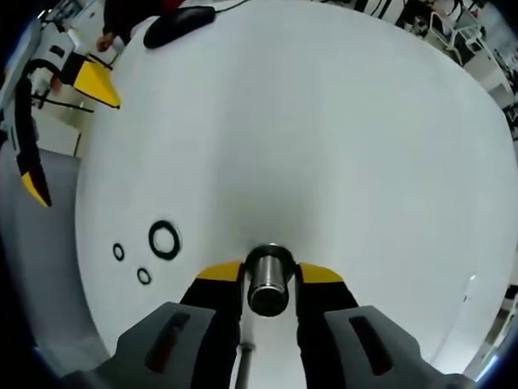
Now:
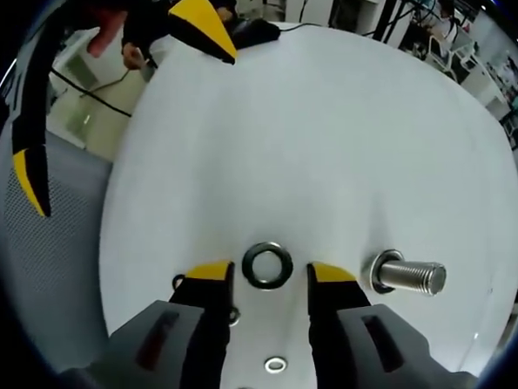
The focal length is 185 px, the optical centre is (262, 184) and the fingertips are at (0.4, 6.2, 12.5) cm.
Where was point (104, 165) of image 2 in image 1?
[75, 160]
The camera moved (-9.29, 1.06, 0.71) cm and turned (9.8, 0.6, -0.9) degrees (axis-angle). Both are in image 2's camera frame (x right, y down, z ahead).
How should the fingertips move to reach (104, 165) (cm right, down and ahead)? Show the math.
In image 1: (75, 160)
Lens distortion: too large to triangulate
Depth by eye ≈ 14.8 cm
Right of the camera ≈ -17.5 cm
Down from the camera ≈ -2.1 cm
Offset = (right, down, depth) - fingertips = (-17.5, -2.1, 14.8) - (0.4, 6.2, 12.5) = (-17.9, -8.3, 2.3) cm
Between the fingers? no
